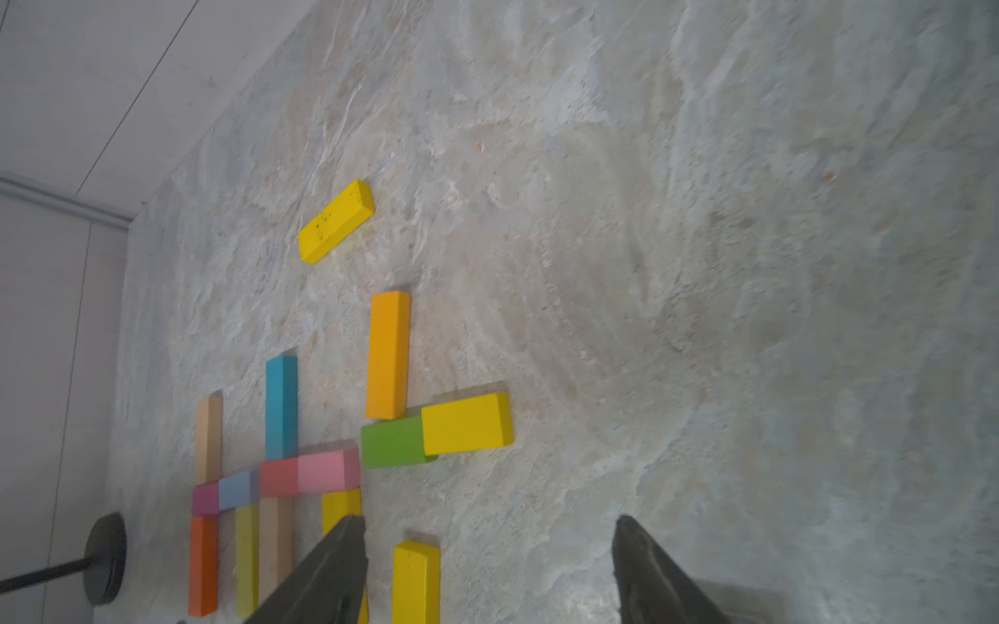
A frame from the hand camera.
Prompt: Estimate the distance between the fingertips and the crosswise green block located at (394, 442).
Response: 16.9cm from the fingertips.

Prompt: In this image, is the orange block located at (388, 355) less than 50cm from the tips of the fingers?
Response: yes

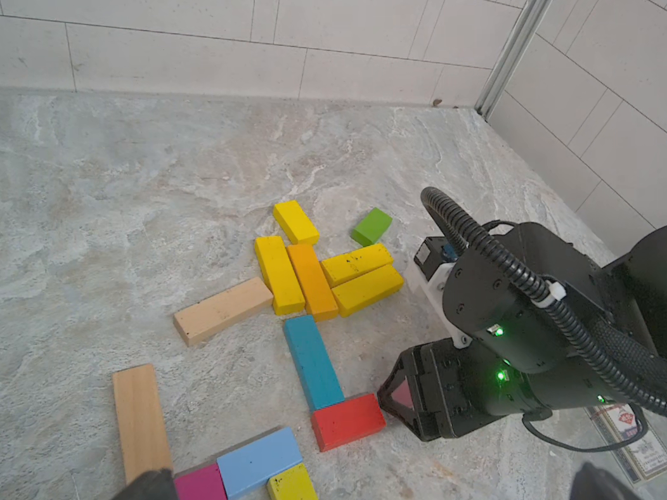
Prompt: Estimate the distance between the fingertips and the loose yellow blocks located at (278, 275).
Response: 36.6cm from the fingertips.

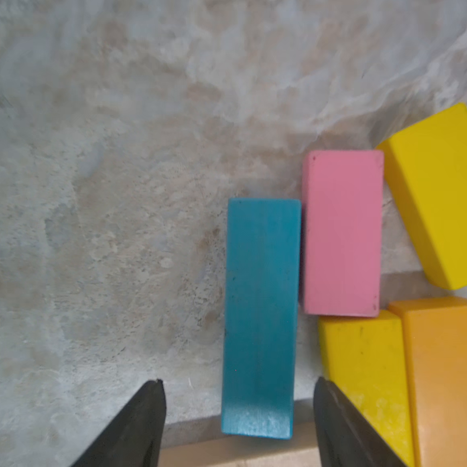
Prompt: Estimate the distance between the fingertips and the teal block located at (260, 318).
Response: 2.5cm from the fingertips.

